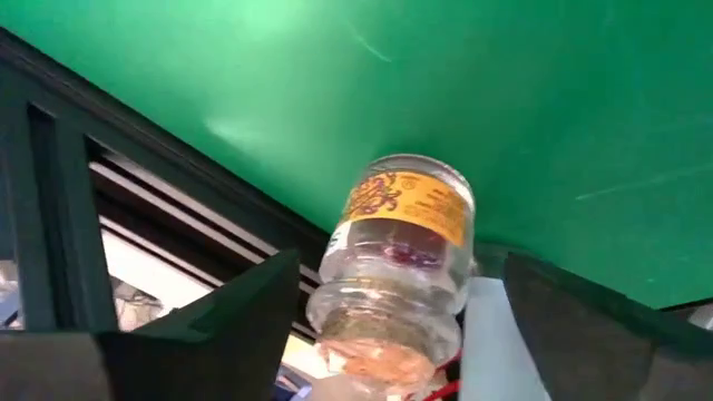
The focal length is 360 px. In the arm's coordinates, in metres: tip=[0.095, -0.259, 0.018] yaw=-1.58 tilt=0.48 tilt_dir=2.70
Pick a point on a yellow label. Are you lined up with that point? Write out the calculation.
Yellow label: at (407, 196)
Spot straight below the gripper: (393, 267)
Error right in the image ≈ 0.001 m
Error up in the image ≈ 0.026 m
Image right, in the arm's axes = (cos(yaw), sin(yaw)) = (cos(-1.58), sin(-1.58)) = (-0.009, -1.000)
Image up, in the arm's axes = (-sin(yaw), cos(yaw)) = (1.000, -0.009)
Move = error right × image right + error up × image up = 0.001 × (-0.009, -1.000) + 0.026 × (1.000, -0.009) = (0.026, -0.001) m
Goal = tip + move = (0.095, -0.259) + (0.026, -0.001) = (0.121, -0.260) m
Distance to move = √(0.026² + (-0.001)²) = 0.026 m
Lined up (within 0.02 m)? 0.026 ≥ 0.02, so no
